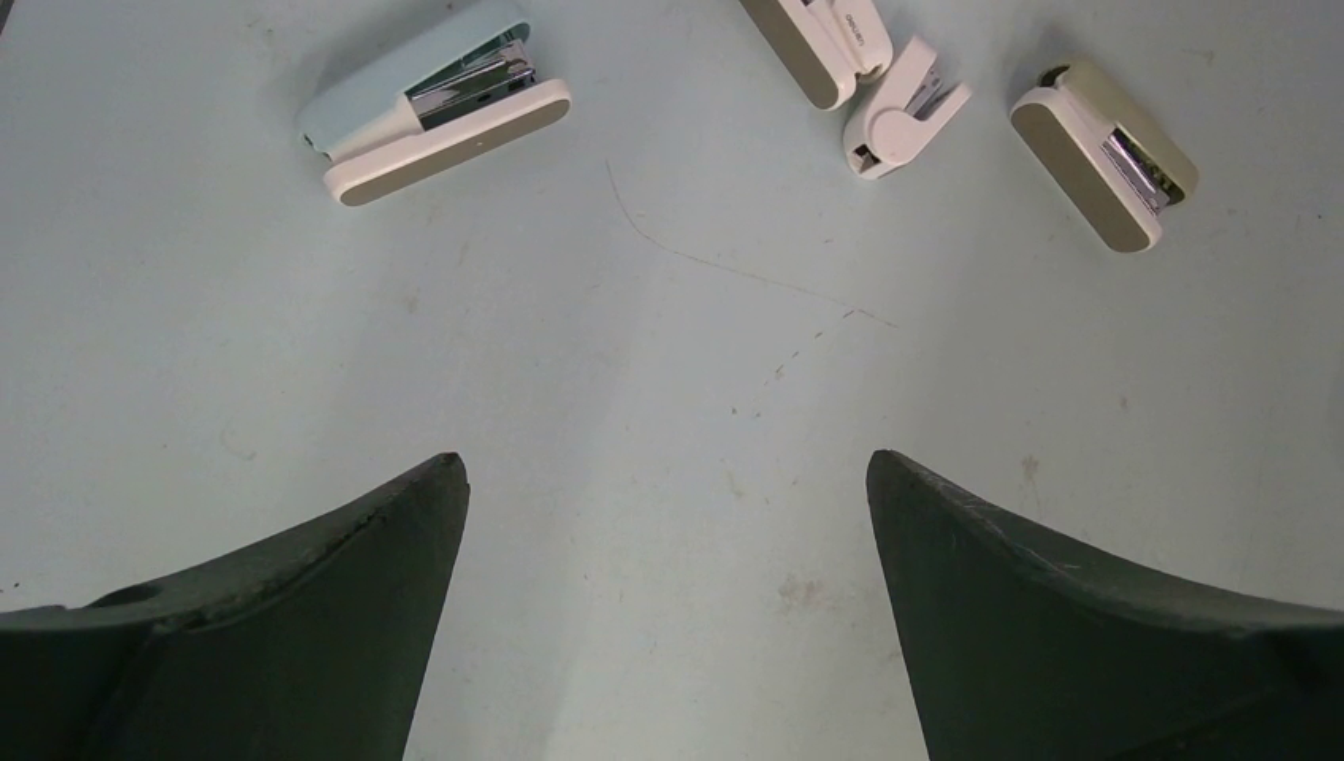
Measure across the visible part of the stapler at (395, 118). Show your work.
Physical size ≈ 8.9 cm
Endpoints: (325, 153), (526, 56)
Size in the image = √((526 - 325)² + (153 - 56)²) = 223 px
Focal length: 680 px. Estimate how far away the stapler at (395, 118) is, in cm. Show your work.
Depth = focal length · physical size / size in the image = 680 · 8.9 / 223 = 27.1 cm
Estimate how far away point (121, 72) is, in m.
0.27
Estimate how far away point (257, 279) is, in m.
0.28
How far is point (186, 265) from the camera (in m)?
0.27
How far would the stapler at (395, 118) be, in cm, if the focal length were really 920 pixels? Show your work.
Depth = focal length · physical size / size in the image = 920 · 8.9 / 223 = 36.7 cm
